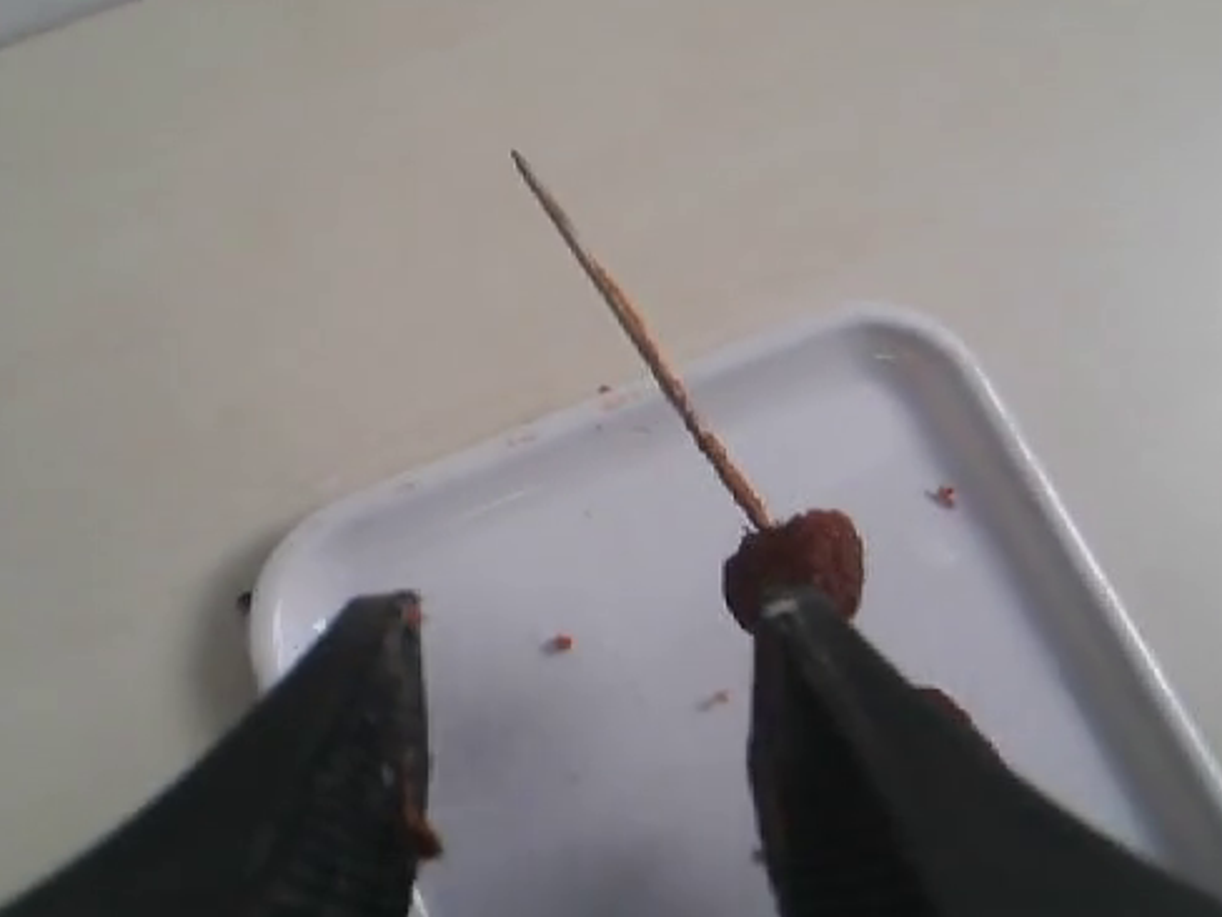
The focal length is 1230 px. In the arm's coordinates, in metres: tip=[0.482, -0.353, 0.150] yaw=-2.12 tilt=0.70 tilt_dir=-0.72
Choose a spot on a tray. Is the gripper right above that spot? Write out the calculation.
Tray: pixel (1030, 534)
Where the gripper would land: (471, 734)
Gap right in the image ≈ 0.142 m
Gap up in the image ≈ 0.051 m
Image right, in the arm's axes = (cos(yaw), sin(yaw)) = (cos(-2.12), sin(-2.12)) = (-0.522, -0.853)
Image up, in the arm's axes = (-sin(yaw), cos(yaw)) = (0.853, -0.522)
Move = gap right × image right + gap up × image up = 0.142 × (-0.522, -0.853) + 0.051 × (0.853, -0.522) = (-0.031, -0.148) m
Goal = tip + move = (0.482, -0.353) + (-0.031, -0.148) = (0.451, -0.501) m
Length of the move = √((-0.031)² + (-0.148)²) = 0.151 m
Lined up (within 0.02 m)? 0.151 ≥ 0.02, so no
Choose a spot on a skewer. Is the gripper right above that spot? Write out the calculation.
Skewer: pixel (632, 329)
Where the gripper would land: (471, 734)
Gap right in the image ≈ 0.040 m
Gap up in the image ≈ 0.104 m
Image right, in the arm's axes = (cos(yaw), sin(yaw)) = (cos(-2.12), sin(-2.12)) = (-0.522, -0.853)
Image up, in the arm's axes = (-sin(yaw), cos(yaw)) = (0.853, -0.522)
Move = gap right × image right + gap up × image up = 0.040 × (-0.522, -0.853) + 0.104 × (0.853, -0.522) = (0.068, -0.088) m
Goal = tip + move = (0.482, -0.353) + (0.068, -0.088) = (0.550, -0.441) m
Length of the move = √(0.068² + (-0.088)²) = 0.111 m
Lined up (within 0.02 m)? 0.111 ≥ 0.02, so no
